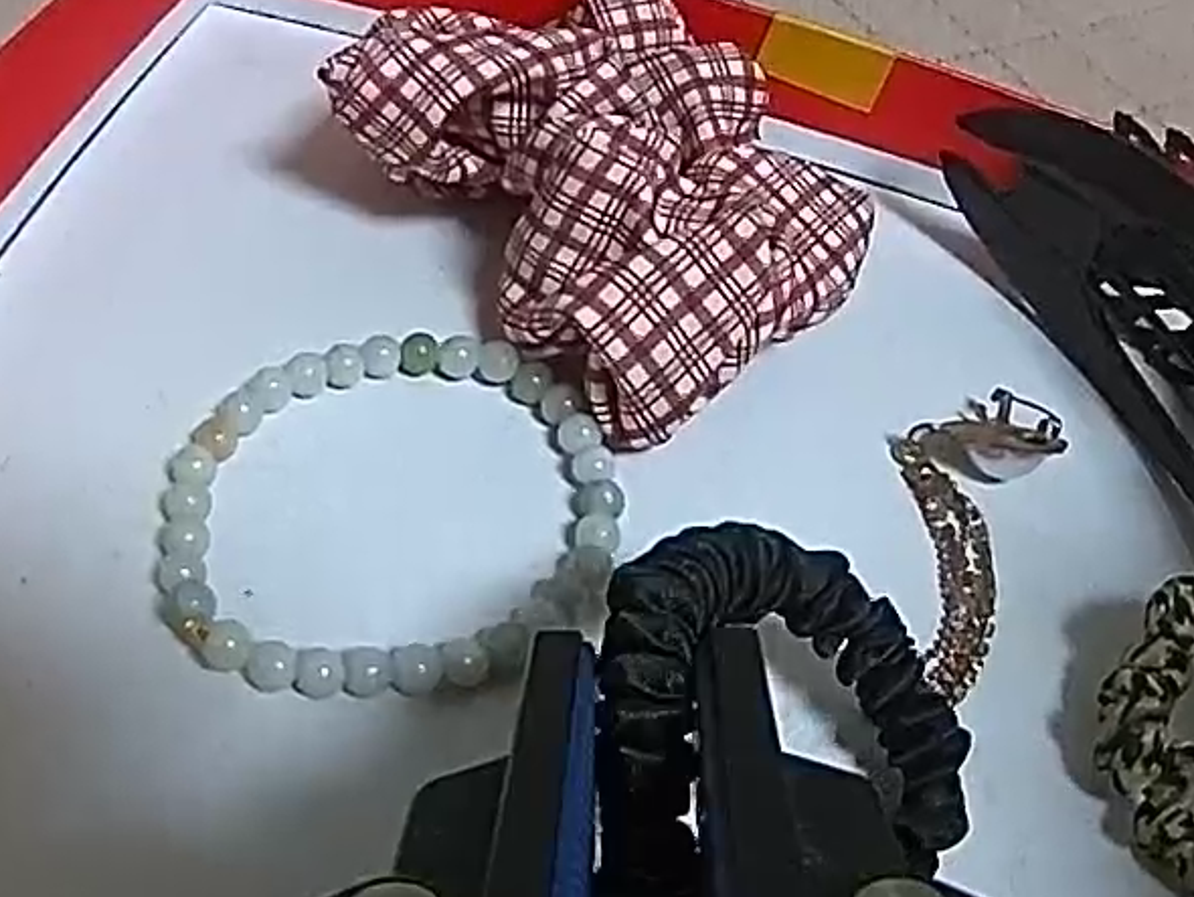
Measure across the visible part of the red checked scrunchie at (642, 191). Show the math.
True span ≈ 6.4 cm
Edges: (492, 20), (758, 355)
Span in pixels = √((758 - 492)² + (355 - 20)²) = 428 px
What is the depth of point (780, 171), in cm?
18.9
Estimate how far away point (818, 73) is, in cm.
23.2
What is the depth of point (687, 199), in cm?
17.5
